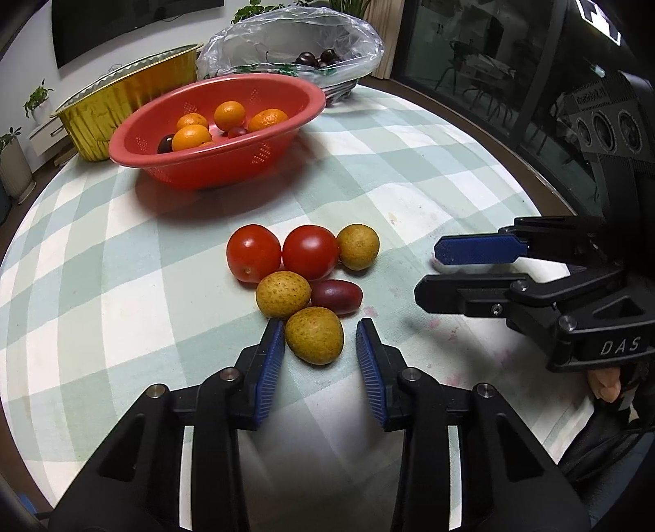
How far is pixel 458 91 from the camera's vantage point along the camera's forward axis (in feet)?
5.735

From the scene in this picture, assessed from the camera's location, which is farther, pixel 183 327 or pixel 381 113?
pixel 381 113

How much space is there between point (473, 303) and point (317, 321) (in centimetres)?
6.8

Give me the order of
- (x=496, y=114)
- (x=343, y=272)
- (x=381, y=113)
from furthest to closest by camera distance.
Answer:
(x=496, y=114)
(x=381, y=113)
(x=343, y=272)

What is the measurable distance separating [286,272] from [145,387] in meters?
0.102

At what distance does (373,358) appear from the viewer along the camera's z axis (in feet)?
0.295

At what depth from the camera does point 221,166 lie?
0.151 metres

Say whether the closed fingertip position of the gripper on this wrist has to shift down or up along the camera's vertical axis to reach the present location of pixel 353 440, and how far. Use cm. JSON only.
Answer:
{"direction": "down", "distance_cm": 5.0}

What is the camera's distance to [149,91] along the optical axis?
183 mm

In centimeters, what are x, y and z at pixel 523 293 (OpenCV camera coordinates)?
(7.7, 1.2, 7.2)

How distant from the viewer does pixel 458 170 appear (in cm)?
23.9

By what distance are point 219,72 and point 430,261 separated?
0.304 metres

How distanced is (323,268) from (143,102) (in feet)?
0.898

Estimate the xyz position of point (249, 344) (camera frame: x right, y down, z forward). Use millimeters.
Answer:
(-36, 42, 122)

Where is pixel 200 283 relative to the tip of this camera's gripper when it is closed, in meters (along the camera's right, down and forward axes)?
(-0.071, -0.022, 0.009)

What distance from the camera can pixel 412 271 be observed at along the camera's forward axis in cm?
15.6

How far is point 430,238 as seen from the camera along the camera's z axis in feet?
0.568

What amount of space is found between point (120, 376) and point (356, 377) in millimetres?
133

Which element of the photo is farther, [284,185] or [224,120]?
[224,120]

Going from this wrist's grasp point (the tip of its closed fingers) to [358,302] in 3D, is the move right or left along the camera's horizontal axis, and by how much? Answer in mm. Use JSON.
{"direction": "right", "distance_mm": 20}

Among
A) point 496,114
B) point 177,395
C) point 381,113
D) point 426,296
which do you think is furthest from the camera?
point 496,114

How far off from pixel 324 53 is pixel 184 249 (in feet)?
1.272

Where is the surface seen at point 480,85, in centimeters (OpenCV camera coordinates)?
(147.7, -162.3, 153.0)

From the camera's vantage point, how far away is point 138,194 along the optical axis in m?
0.180

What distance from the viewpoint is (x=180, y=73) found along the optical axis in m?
0.204

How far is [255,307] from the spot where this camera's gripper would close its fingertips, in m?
0.037
